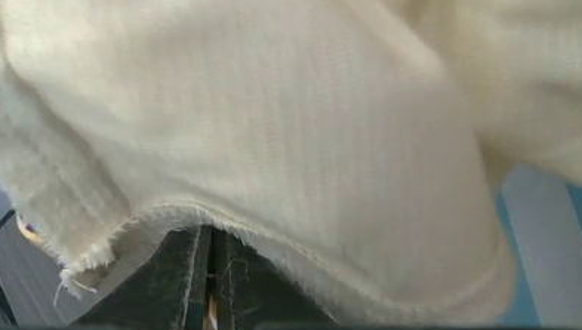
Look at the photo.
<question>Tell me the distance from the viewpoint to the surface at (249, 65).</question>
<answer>0.098 m</answer>
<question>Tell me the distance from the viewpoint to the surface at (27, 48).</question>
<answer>0.092 m</answer>
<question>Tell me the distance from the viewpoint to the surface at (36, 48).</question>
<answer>0.092 m</answer>
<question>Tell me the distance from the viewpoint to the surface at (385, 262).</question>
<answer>0.114 m</answer>
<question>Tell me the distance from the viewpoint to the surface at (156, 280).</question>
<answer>0.098 m</answer>
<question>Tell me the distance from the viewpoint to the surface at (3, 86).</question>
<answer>0.094 m</answer>
